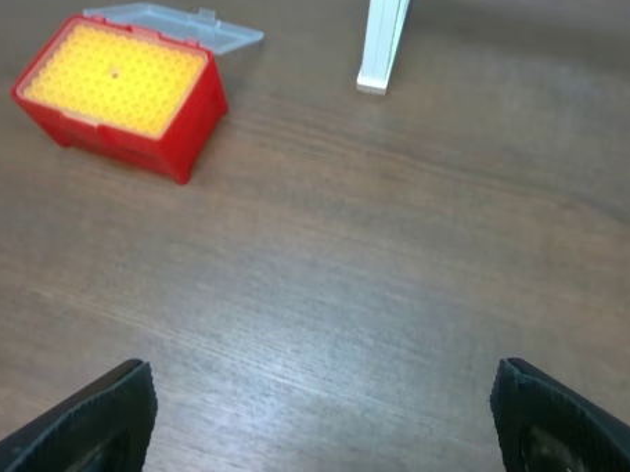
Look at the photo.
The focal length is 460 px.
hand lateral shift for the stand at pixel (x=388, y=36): right: 4 centimeters
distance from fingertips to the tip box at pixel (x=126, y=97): 28 centimeters
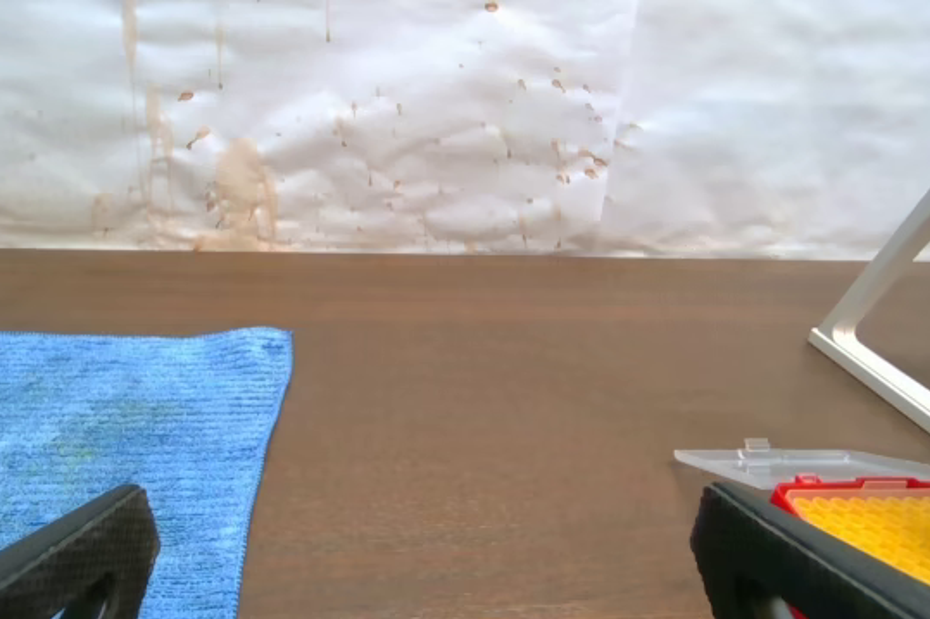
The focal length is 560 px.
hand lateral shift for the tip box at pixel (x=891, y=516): right: 22 centimeters
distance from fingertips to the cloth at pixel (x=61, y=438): 33 centimeters
